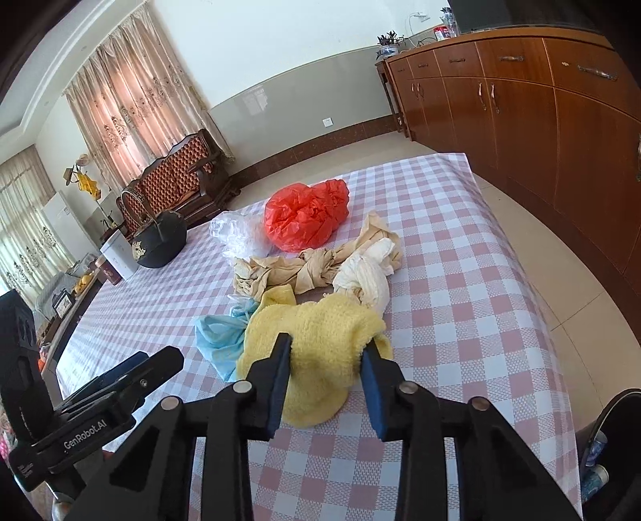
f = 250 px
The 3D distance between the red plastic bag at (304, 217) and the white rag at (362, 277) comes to 111 mm.
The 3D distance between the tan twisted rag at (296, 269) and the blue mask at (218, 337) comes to 83 mm.
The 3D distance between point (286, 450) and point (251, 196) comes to 2312 mm.
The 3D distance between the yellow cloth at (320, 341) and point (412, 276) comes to 107 mm.
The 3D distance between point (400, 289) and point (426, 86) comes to 1594 mm.
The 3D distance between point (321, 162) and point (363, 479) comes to 2363 mm.
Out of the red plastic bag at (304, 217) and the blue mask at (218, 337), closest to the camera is the blue mask.
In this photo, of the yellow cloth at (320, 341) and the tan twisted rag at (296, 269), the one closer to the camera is the yellow cloth.
